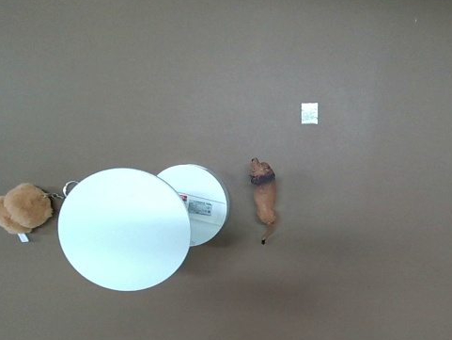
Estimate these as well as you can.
Input: Wider than 22 cm? I mean the white round-based stand near (123, 222).
Output: no
Input: Depth reading at the white round-based stand near (123, 222) (centimeters)? No need to be exact. Reply in plain English.
Output: It's 33 cm away.
